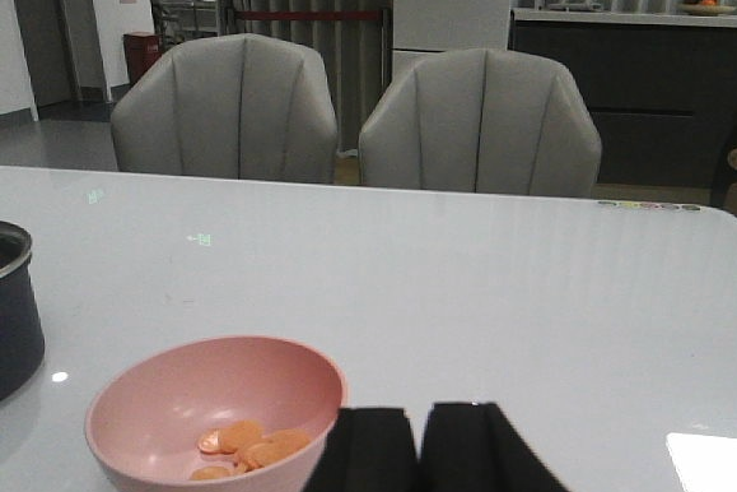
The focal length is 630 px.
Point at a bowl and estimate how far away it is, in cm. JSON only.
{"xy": [145, 422], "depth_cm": 36.2}
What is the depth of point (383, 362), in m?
0.485
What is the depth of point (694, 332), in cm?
54.5
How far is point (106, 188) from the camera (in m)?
0.876
